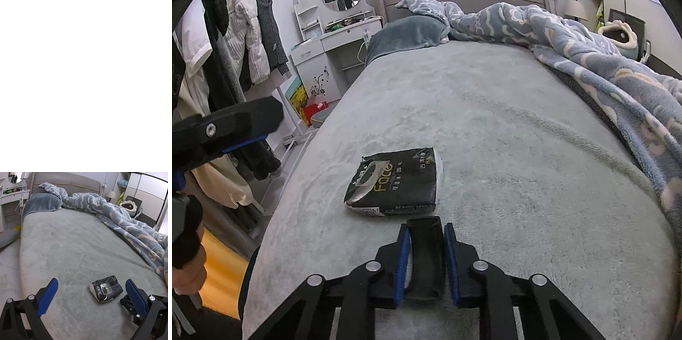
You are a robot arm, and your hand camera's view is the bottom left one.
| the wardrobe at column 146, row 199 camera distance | 133.0 cm |
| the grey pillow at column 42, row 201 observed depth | 66.8 cm |
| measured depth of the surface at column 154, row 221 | 136.6 cm |
